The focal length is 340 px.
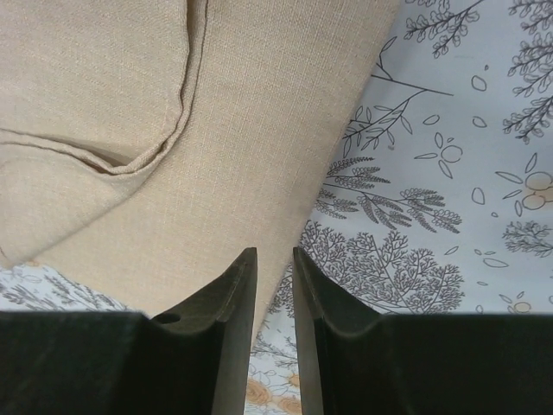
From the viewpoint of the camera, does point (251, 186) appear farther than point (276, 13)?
Yes

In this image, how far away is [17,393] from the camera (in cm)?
3.0

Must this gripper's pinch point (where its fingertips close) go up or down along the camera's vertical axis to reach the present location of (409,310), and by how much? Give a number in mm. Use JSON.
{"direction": "down", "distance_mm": 39}

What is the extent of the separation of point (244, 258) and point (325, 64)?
0.281 ft

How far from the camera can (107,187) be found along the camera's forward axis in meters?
0.21

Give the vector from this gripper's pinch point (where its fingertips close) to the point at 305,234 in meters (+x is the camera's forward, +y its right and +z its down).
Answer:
(0.040, 0.017, -0.006)

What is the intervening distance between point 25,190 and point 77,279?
82 millimetres

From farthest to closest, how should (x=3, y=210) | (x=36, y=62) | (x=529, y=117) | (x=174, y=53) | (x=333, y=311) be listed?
(x=3, y=210) → (x=36, y=62) → (x=174, y=53) → (x=529, y=117) → (x=333, y=311)

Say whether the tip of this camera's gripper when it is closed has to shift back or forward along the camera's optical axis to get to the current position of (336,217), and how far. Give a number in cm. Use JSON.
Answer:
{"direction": "forward", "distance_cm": 2.9}

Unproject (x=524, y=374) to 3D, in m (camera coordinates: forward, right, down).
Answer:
(0.030, 0.022, 0.015)

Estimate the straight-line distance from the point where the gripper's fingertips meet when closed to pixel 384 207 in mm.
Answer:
61

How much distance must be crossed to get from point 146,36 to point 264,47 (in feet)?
0.19

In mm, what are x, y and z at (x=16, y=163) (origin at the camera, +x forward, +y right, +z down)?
(225, -175, -32)

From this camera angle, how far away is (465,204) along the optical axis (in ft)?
0.51

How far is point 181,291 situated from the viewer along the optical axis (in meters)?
0.24

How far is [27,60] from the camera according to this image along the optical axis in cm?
18.2

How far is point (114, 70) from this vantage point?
0.17m

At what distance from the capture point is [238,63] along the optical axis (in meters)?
0.15

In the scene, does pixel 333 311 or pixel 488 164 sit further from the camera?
pixel 488 164

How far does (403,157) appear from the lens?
152 millimetres

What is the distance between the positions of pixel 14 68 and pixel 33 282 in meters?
0.20

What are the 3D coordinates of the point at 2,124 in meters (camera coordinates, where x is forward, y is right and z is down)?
(0.211, -0.172, -0.055)

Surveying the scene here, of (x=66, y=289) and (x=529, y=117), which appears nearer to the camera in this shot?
(x=529, y=117)

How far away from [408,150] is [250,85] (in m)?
0.08

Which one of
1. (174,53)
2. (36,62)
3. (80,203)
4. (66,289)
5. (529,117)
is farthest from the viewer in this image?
(66,289)

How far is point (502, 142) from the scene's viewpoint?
0.451 ft

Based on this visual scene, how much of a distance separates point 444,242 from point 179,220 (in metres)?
0.15
